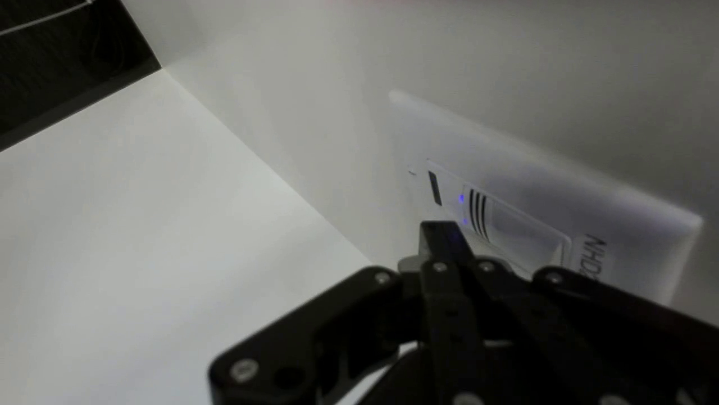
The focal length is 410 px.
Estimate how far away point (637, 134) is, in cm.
9.8
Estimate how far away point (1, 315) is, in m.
0.419
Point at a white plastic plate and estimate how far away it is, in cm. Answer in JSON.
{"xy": [539, 169], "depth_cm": 12.5}
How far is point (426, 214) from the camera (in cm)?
20.4
